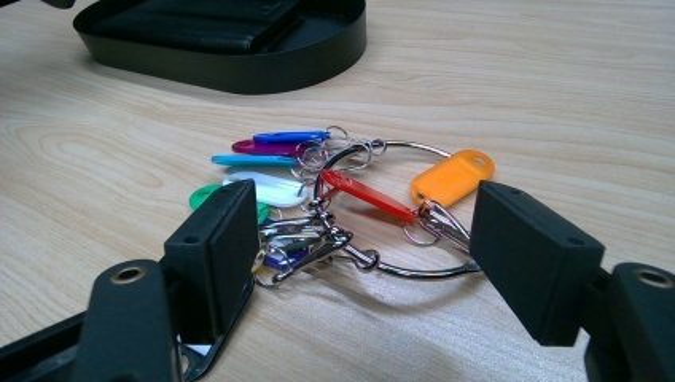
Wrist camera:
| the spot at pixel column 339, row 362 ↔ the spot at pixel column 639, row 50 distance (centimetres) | 30.0 |
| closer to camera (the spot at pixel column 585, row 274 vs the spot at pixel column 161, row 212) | spot at pixel column 585, row 274 |
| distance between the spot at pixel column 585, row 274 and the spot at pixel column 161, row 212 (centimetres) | 18.1 |
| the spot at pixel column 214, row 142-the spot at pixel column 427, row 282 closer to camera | spot at pixel column 427, row 282 |
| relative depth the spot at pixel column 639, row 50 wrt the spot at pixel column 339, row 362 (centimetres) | 12.7 |
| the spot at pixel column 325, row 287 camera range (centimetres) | 14.3 |
